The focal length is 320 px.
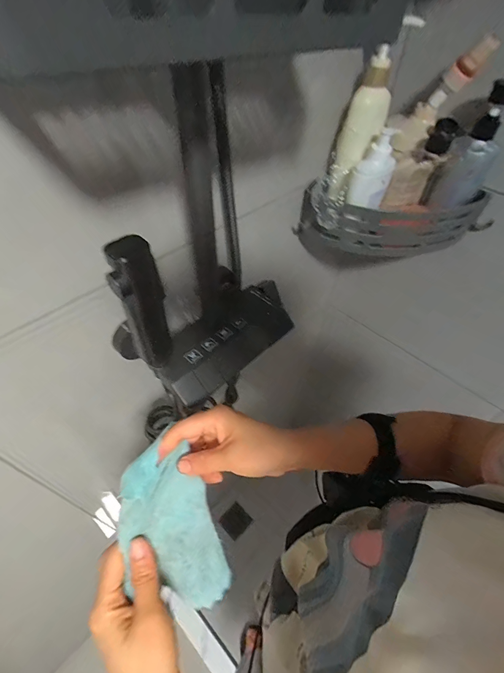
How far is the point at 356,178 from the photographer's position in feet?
1.544

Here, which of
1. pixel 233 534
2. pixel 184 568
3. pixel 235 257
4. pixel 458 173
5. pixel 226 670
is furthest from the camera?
pixel 233 534

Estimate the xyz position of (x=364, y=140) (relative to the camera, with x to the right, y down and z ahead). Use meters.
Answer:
(0.165, -0.287, 0.471)

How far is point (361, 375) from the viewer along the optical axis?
3.103 feet

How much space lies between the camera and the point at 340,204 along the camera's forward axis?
1.630 feet

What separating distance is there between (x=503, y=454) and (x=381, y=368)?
2.185 feet

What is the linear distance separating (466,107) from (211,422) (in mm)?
591

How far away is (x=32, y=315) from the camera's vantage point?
1.032 ft

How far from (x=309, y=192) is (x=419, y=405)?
0.652 m

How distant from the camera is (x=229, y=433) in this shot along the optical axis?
0.966 feet

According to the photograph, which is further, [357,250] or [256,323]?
[357,250]

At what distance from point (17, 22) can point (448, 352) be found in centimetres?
90.1

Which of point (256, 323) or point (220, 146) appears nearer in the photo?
point (220, 146)

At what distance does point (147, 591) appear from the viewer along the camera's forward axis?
246 millimetres

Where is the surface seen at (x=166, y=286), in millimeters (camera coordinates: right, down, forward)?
(-95, -55, 355)

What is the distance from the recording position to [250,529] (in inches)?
49.72

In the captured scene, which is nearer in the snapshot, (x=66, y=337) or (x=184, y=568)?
(x=184, y=568)

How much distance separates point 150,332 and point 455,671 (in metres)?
0.316

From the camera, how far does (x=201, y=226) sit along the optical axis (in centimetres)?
31.3

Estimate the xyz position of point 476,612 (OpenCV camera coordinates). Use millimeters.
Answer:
(128, 157, 184)

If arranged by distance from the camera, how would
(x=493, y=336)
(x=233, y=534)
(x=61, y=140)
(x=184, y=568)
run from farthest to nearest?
(x=233, y=534) → (x=493, y=336) → (x=184, y=568) → (x=61, y=140)

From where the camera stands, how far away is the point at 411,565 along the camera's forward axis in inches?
8.58

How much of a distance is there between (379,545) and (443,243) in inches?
19.08
